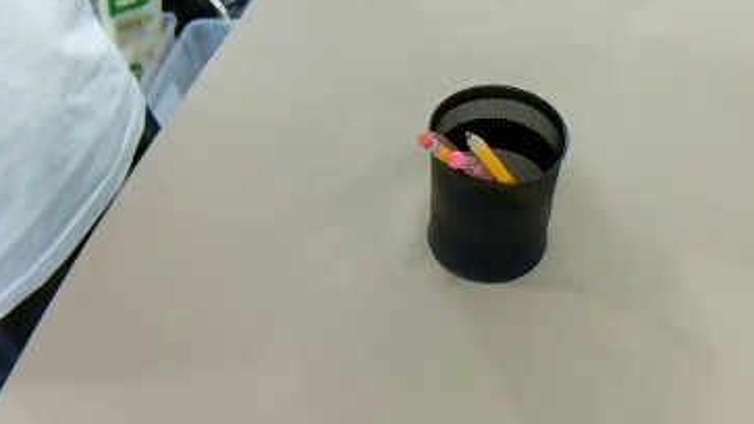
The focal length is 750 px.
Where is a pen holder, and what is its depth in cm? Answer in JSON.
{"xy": [487, 225], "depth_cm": 44.8}
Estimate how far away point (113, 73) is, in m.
0.677
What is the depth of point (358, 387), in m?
0.458
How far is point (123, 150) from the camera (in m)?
0.714
